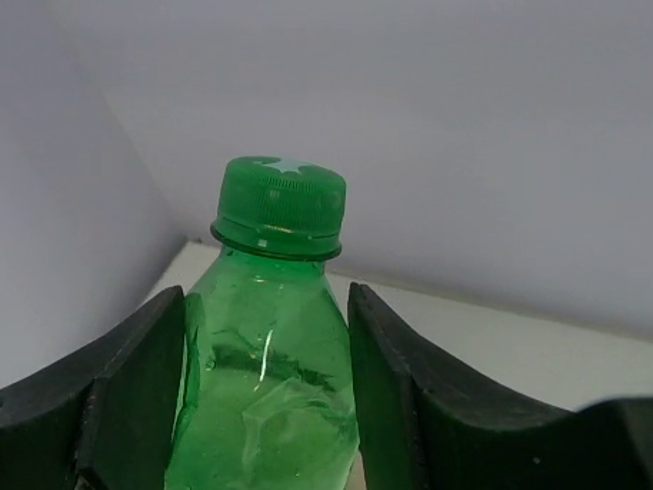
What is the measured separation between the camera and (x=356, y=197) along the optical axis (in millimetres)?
546

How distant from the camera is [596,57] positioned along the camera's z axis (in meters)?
0.343

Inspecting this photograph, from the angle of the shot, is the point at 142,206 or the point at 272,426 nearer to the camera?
the point at 272,426

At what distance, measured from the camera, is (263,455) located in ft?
0.415

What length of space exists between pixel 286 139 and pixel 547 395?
1.033ft

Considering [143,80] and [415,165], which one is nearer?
[415,165]

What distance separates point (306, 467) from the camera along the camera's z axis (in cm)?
13.2

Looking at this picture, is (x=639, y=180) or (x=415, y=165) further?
(x=415, y=165)

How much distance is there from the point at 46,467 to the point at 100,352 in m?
0.038

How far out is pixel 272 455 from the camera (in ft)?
0.418

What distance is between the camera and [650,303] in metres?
0.474

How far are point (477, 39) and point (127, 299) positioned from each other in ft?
1.595

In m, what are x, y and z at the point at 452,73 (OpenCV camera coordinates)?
(0.087, -0.120, 0.396)

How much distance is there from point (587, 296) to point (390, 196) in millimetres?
189

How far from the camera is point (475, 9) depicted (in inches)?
13.90

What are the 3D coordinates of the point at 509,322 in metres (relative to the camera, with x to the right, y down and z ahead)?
(0.166, 0.070, 0.528)

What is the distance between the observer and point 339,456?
13.6 centimetres

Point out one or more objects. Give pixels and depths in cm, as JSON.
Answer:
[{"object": "green bottle", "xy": [263, 379], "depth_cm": 12.6}]
